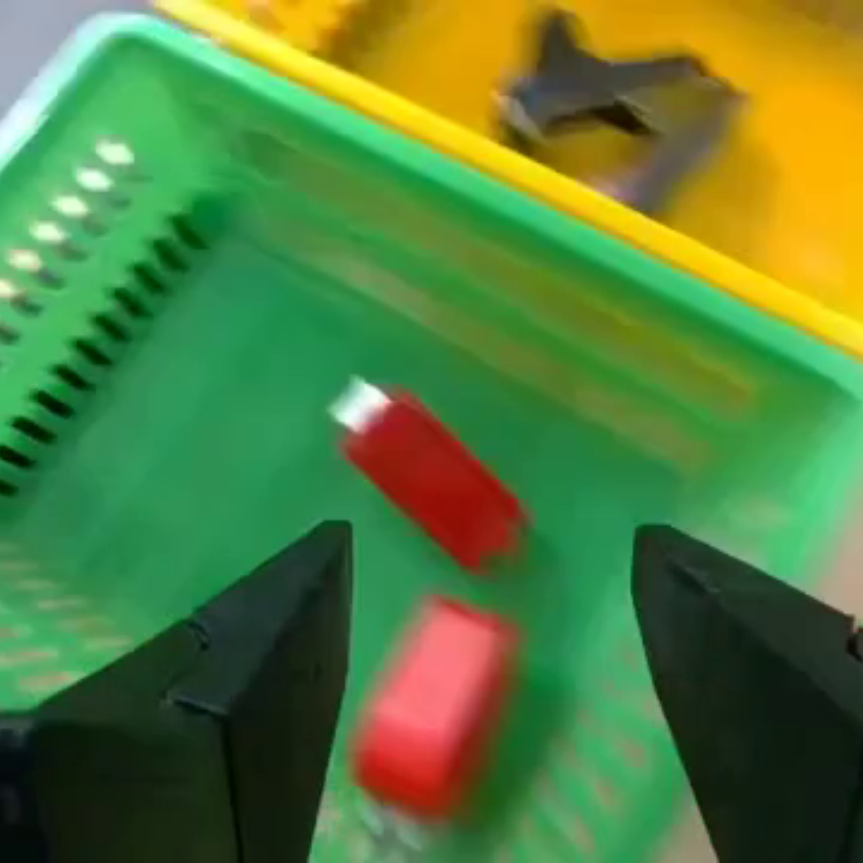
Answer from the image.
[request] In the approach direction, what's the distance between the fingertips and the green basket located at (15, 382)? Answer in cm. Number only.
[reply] 6
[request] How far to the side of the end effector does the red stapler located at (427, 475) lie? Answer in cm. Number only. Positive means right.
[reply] -1
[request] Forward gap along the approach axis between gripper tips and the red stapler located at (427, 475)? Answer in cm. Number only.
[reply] 4
